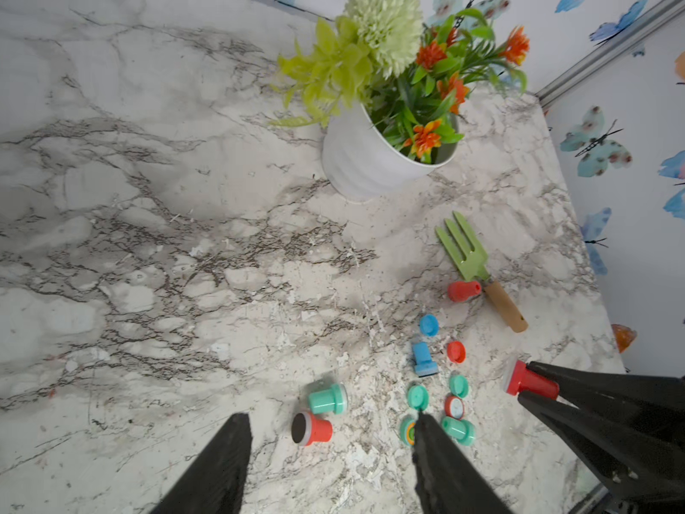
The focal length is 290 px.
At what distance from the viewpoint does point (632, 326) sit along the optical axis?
2.138ft

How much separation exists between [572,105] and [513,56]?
0.660 metres

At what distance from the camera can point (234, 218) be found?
290mm

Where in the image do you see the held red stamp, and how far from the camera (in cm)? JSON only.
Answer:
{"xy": [530, 384], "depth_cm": 20.9}

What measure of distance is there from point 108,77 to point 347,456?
16.33 inches

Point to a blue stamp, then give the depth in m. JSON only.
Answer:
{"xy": [421, 359], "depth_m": 0.345}

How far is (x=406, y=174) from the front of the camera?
0.280m

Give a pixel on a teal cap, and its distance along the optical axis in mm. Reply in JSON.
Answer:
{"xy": [417, 395], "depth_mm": 344}

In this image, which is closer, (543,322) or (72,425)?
(72,425)

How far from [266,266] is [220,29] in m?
0.268

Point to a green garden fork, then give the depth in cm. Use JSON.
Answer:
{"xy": [465, 254], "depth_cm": 44.2}

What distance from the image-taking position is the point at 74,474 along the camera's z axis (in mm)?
191

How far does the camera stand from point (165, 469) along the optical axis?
0.217 meters

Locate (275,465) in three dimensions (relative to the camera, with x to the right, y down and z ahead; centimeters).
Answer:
(-6.1, 17.7, 25.5)

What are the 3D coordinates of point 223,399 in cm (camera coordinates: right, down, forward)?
(-10.5, 11.8, 24.7)

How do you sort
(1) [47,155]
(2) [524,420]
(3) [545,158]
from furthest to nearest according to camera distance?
(3) [545,158]
(2) [524,420]
(1) [47,155]

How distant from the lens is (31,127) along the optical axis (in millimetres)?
225

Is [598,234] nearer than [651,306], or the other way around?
[651,306]

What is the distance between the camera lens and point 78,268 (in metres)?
0.219

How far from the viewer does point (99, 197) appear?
0.237 m

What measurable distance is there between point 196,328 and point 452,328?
0.319 meters
